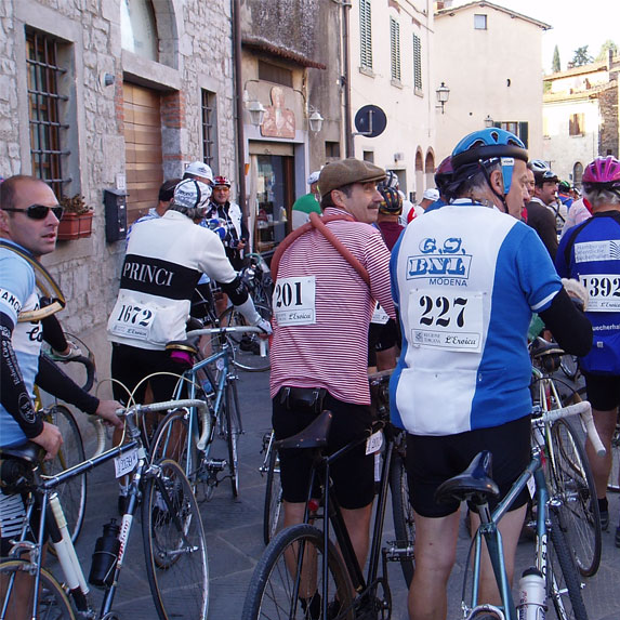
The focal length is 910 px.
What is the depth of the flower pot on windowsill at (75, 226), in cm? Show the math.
Edges: (58, 229), (93, 229)
Physical span: about 26.6 cm
Span in the image = 93 - 58 = 35 px
Distance = focal length * physical span / span in the image = 910 * 26.6 / 35 = 691.6 cm
